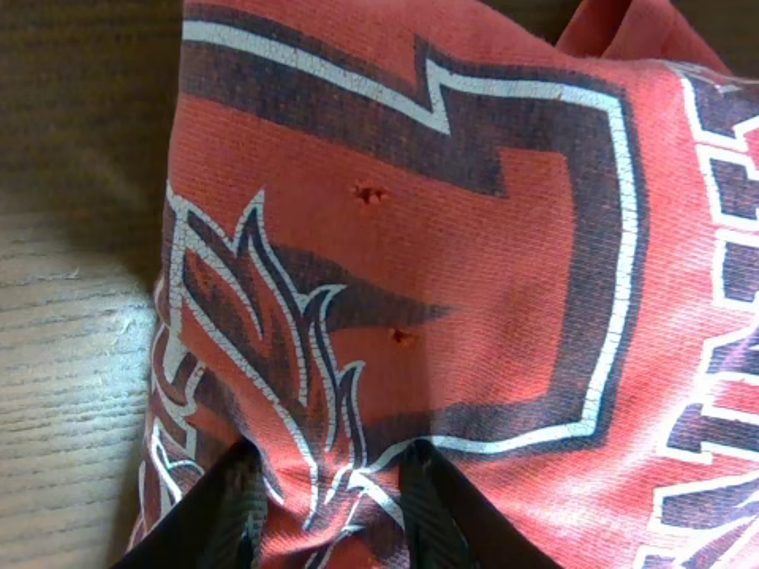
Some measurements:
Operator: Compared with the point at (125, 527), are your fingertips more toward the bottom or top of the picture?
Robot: top
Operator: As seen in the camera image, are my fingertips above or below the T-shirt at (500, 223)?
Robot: below
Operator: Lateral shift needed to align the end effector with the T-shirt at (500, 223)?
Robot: 2.5 cm right
